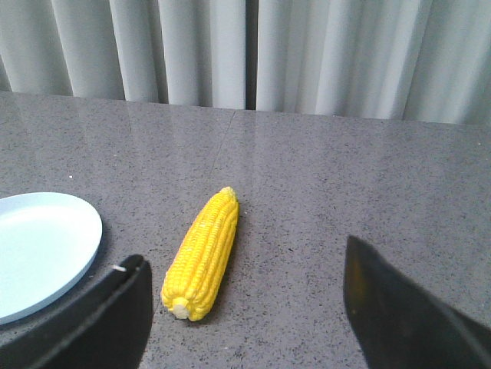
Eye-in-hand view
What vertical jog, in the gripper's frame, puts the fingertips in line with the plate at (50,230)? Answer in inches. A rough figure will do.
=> Down: 6in
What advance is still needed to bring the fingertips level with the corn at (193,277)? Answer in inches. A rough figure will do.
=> 7in
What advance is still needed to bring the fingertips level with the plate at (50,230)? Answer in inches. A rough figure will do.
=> 12in
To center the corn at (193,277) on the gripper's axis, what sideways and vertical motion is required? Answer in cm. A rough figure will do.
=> Left: 5cm, down: 13cm
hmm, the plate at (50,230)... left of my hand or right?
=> Left
